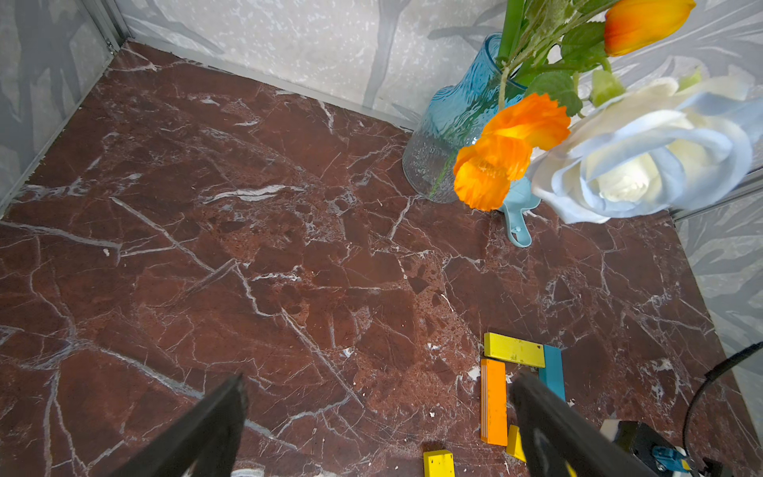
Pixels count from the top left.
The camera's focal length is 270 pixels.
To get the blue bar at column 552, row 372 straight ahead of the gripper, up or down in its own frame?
down

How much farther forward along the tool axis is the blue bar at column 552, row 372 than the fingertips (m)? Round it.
0.19

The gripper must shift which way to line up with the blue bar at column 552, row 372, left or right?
right

